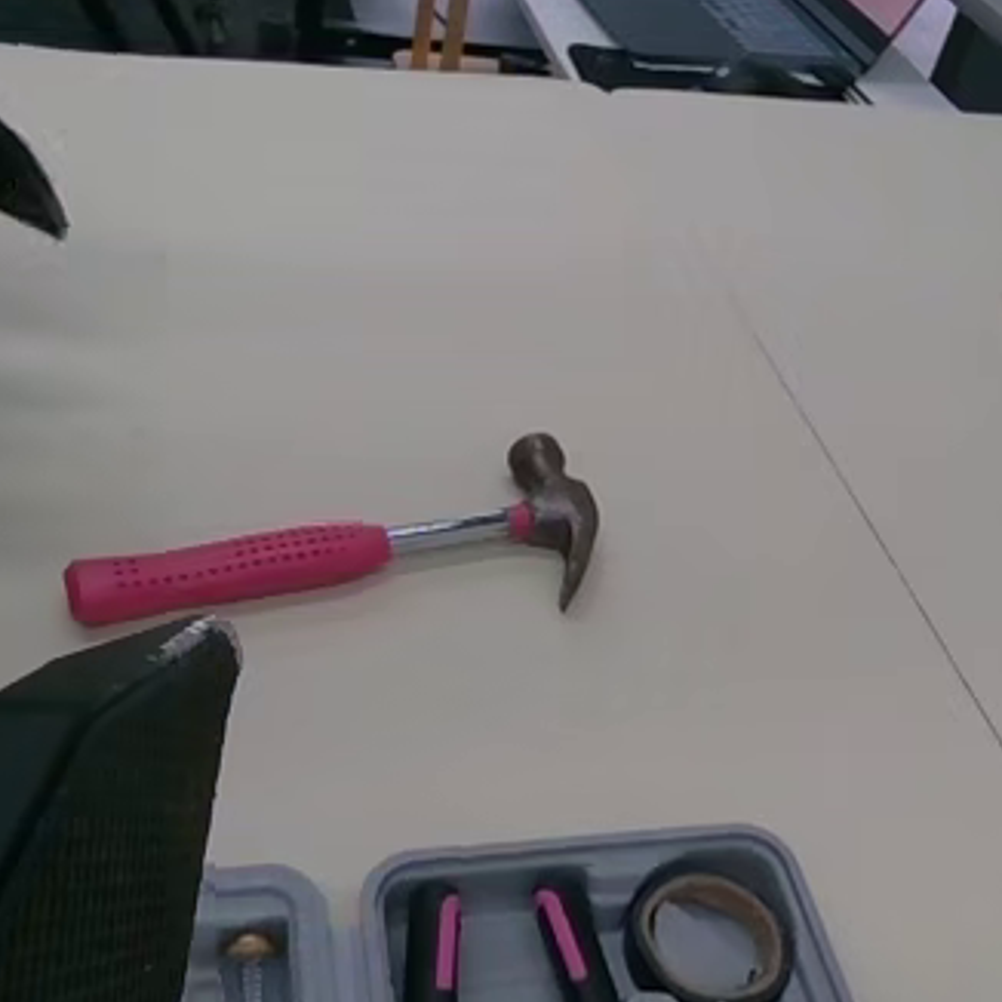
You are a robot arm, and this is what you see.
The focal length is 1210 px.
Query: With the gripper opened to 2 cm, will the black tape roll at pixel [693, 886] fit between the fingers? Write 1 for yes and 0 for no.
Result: 0
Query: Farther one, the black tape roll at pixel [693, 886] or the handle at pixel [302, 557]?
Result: handle
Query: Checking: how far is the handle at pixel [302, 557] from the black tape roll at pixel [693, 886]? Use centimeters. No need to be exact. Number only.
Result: 16
